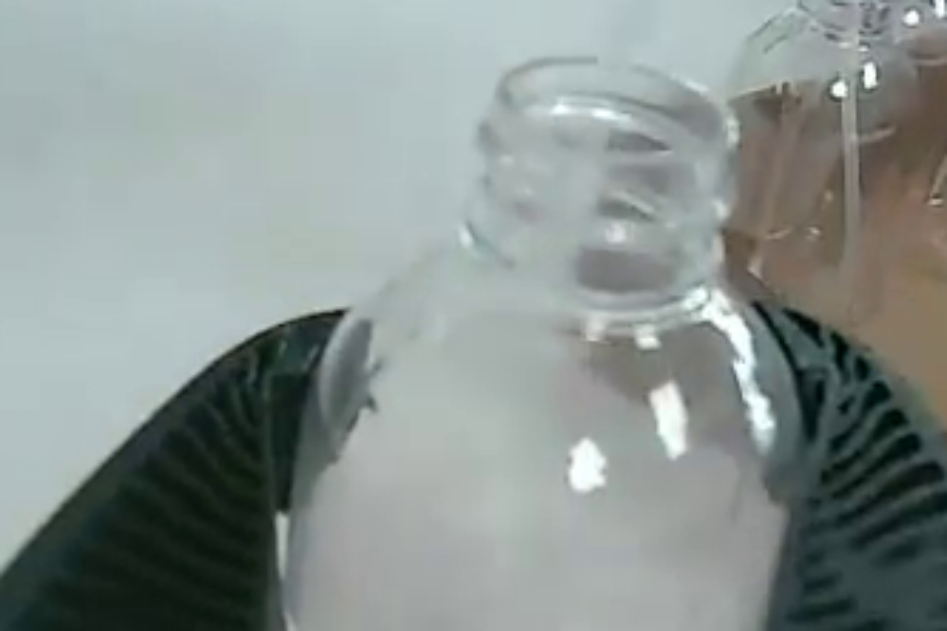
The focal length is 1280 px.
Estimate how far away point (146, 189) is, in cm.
36.3
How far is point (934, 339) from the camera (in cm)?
34.3
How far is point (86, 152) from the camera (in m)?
0.373
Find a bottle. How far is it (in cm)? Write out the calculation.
Position in the image: (828, 81)
Opposite edges: (743, 48), (902, 48)
Size in pixels = 902 - 743 = 159 px
Physical size: about 3.4 cm
Depth = focal length * physical size / size in pixels = 1280 * 3.4 / 159 = 27.4 cm
